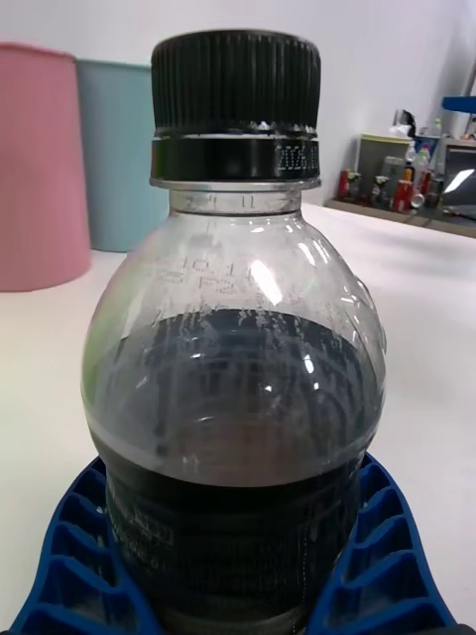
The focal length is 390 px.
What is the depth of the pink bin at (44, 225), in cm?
36.0
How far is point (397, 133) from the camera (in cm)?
174.5
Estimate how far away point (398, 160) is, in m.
1.599
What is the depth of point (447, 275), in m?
0.557
